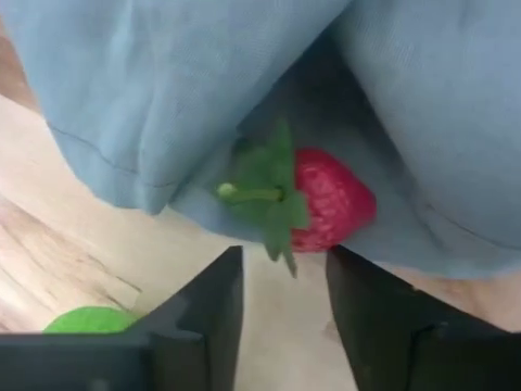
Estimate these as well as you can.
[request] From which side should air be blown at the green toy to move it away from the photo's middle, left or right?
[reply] right
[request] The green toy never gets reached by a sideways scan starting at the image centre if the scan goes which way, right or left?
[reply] right
